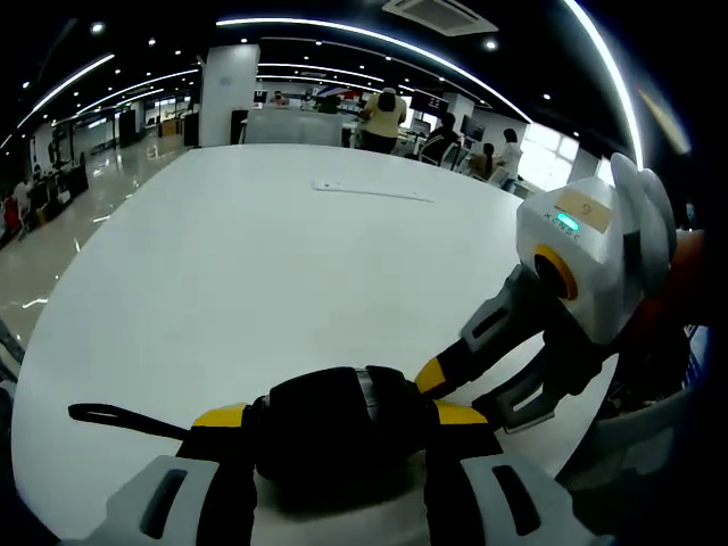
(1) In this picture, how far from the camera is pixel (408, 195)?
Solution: Roughly 52 cm.
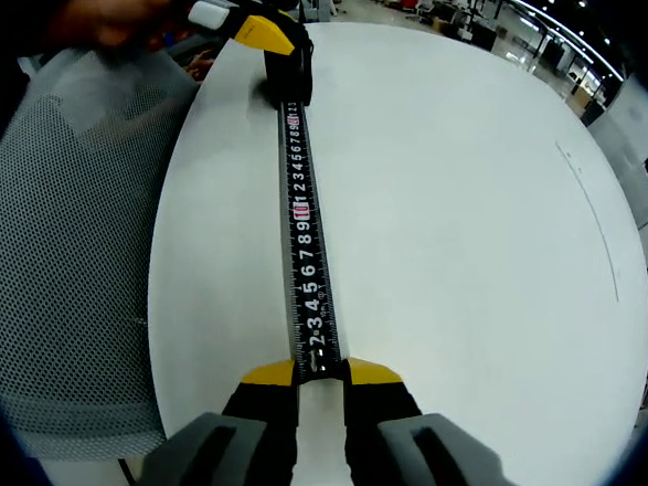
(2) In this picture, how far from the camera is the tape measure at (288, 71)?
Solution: Roughly 17 cm.
